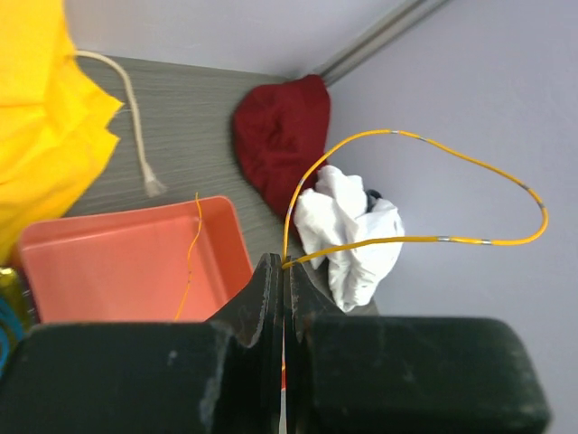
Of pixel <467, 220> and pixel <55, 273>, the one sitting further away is pixel <467, 220>.
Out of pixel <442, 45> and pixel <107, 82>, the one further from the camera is pixel <442, 45>.
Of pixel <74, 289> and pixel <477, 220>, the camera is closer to pixel <74, 289>.
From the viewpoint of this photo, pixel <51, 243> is 0.29 metres away.
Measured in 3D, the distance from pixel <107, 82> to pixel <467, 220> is 0.50 metres.
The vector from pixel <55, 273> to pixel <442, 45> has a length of 0.53 metres.
